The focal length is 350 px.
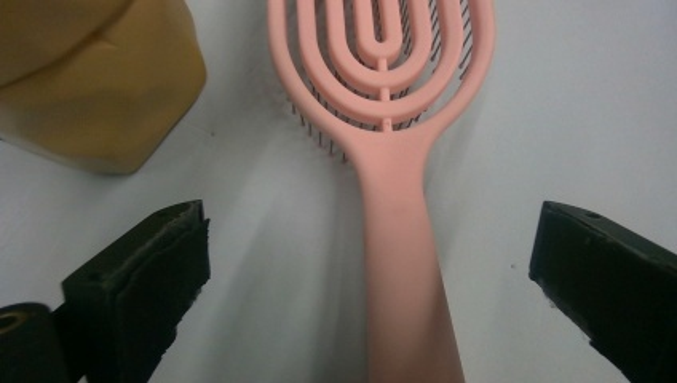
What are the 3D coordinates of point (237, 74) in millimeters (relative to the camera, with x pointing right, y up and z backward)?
(-41, 48, -141)

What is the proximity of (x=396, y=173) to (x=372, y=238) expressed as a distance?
0.073 feet

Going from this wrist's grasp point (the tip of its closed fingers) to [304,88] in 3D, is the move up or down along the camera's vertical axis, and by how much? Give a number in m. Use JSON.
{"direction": "up", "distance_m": 0.040}

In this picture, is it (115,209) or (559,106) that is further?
(559,106)

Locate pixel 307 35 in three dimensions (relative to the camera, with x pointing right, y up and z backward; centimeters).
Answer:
(-1.0, 5.0, -11.1)

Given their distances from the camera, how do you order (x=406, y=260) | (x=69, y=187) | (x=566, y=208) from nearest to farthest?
(x=566, y=208) → (x=406, y=260) → (x=69, y=187)

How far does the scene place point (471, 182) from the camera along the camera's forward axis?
14.2 centimetres

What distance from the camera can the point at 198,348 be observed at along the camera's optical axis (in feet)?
0.381

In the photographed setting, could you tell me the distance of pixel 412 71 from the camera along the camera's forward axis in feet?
0.371

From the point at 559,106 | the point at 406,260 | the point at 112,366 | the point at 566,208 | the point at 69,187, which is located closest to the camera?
the point at 112,366

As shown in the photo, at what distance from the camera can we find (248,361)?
117mm

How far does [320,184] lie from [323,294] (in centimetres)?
4.1

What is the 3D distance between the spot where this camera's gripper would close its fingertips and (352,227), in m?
0.020

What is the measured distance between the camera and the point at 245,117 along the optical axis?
0.137m

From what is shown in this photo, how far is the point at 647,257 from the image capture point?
0.203 feet

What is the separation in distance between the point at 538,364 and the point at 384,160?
0.097 m

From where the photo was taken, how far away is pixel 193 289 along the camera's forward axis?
0.081 m

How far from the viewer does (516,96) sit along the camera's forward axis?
15.4 cm

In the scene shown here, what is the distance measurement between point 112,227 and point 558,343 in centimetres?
17.0

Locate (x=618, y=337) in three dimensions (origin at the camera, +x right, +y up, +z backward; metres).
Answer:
(0.055, -0.029, -0.068)

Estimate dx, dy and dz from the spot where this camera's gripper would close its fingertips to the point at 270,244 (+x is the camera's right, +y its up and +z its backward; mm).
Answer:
(-34, -12, -13)

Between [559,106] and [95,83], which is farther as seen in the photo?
[559,106]

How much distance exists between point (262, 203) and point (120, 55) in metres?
0.064

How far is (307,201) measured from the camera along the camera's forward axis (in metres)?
0.132

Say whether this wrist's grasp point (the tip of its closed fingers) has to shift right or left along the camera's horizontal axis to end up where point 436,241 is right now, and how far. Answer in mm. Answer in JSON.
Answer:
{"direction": "right", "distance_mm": 28}

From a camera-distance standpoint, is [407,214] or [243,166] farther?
[243,166]

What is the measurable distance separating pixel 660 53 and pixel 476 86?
0.130 meters
